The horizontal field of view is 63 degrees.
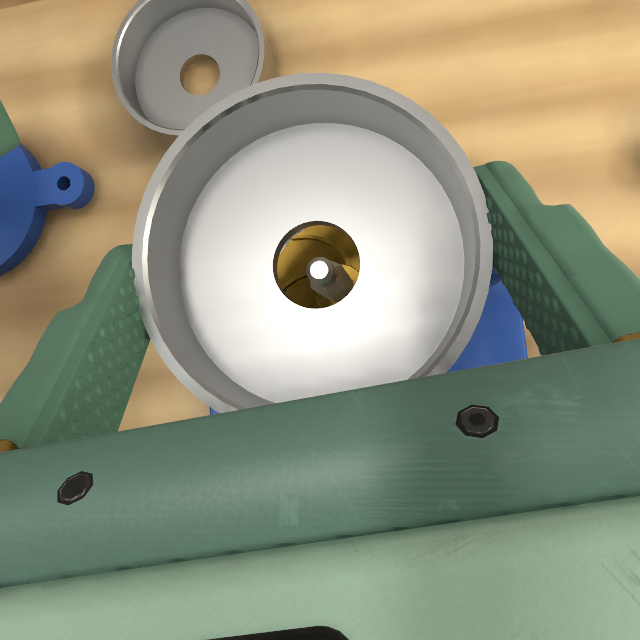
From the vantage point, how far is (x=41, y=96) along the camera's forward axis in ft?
1.159

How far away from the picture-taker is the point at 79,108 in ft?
1.145

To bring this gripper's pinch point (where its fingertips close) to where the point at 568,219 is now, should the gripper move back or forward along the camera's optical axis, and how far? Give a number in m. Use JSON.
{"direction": "back", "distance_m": 0.042}

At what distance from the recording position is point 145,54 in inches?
13.23

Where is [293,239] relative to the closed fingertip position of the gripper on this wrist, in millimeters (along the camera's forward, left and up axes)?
(105, 9, 15)

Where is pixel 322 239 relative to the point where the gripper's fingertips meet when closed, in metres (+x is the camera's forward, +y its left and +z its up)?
(0.101, -0.005, 0.015)

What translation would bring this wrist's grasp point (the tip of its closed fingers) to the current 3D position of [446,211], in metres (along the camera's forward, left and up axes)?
(0.002, -0.041, 0.007)

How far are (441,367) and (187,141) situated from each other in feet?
0.299

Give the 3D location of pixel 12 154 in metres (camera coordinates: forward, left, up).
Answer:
(0.338, 0.201, 0.108)

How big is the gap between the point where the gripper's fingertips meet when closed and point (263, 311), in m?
0.027

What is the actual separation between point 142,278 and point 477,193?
9.1 cm

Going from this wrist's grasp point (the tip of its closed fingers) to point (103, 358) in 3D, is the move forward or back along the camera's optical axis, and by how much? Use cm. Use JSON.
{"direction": "back", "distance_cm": 3.1}

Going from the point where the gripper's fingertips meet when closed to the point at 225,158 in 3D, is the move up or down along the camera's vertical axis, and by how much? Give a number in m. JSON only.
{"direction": "up", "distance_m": 0.026}

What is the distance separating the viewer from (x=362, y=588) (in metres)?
0.047

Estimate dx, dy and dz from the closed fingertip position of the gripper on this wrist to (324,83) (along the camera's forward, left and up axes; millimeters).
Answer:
(-14, -5, 38)

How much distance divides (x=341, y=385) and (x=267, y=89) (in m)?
0.086

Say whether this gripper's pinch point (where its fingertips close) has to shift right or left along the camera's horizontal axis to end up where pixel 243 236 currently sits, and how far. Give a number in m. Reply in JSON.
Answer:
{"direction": "left", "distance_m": 0.020}

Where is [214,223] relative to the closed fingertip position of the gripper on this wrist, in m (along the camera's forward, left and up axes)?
(0.012, 0.029, 0.006)

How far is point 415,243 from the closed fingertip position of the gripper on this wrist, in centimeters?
3.2

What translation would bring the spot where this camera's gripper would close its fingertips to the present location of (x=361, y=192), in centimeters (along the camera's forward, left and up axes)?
(0.6, -1.6, 1.4)
